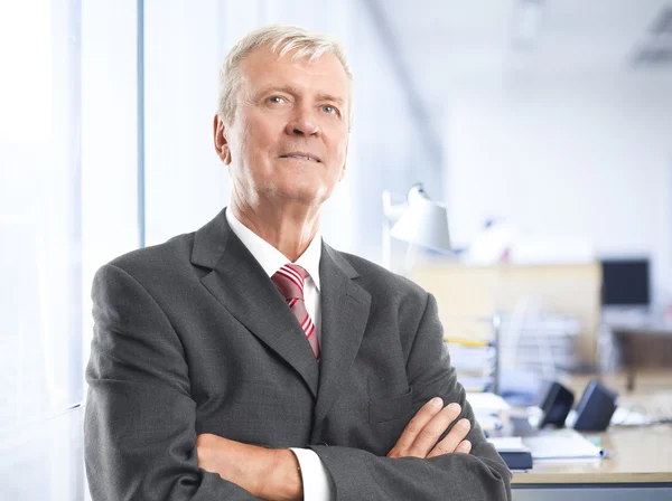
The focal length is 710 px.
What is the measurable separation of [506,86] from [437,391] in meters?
7.45

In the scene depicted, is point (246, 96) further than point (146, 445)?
Yes

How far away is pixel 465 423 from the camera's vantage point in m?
1.37

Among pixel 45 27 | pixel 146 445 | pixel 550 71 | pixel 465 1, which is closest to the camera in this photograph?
pixel 146 445

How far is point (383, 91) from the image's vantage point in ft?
21.7

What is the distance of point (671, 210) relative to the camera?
26.3 feet

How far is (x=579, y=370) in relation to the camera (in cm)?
488

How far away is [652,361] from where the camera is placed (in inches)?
242

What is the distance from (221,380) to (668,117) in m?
8.09

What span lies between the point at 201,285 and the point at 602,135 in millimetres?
7718

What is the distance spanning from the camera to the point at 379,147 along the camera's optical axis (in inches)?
252

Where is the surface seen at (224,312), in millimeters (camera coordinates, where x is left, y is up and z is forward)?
(198, -110, 1255)

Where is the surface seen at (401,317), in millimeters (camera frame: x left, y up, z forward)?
(-131, -134, 1418)

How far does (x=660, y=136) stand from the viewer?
8.06 metres

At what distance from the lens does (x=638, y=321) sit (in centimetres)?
589

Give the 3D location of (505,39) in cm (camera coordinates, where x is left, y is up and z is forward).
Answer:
(-162, 201, 674)

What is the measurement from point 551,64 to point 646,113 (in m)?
1.41

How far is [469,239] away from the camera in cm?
795

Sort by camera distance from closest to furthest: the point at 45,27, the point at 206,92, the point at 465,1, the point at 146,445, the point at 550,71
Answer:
the point at 146,445
the point at 45,27
the point at 206,92
the point at 465,1
the point at 550,71

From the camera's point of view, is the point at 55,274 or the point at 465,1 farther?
the point at 465,1

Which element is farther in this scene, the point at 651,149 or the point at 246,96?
the point at 651,149

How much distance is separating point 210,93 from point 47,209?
103cm

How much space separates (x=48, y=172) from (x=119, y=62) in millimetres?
422
